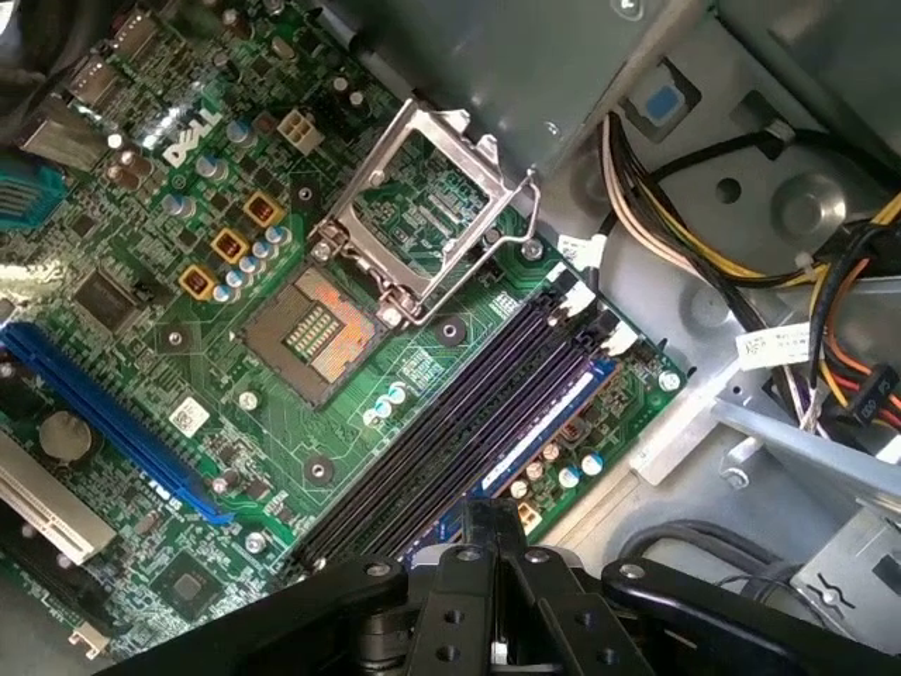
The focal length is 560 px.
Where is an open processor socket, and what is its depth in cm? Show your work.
Location: (317, 331)
Opposite edges: (274, 298), (353, 371)
Apparent size = √((353 - 274)² + (371 - 298)²) = 108 px
True size ≈ 4.0 cm
Depth = focal length · true size / apparent size = 560 · 4.0 / 108 = 20.7 cm
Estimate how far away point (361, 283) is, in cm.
21.1
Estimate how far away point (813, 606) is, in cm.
17.4
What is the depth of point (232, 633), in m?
0.085
